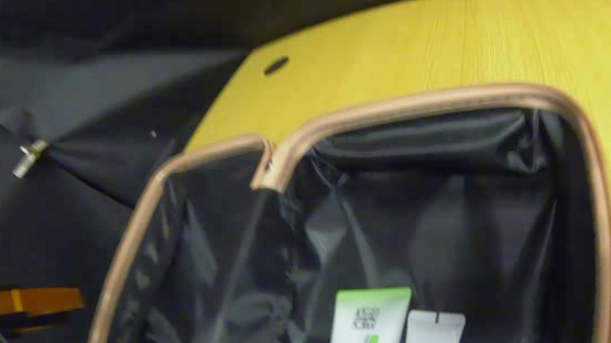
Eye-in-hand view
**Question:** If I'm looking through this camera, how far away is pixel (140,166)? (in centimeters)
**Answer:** 80.9 cm

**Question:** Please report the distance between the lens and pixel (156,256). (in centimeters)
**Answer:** 40.7 cm

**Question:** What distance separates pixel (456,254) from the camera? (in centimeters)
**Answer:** 23.3 cm

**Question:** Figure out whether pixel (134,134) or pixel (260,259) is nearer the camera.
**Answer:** pixel (260,259)

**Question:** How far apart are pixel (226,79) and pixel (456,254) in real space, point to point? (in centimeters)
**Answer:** 71.9 cm

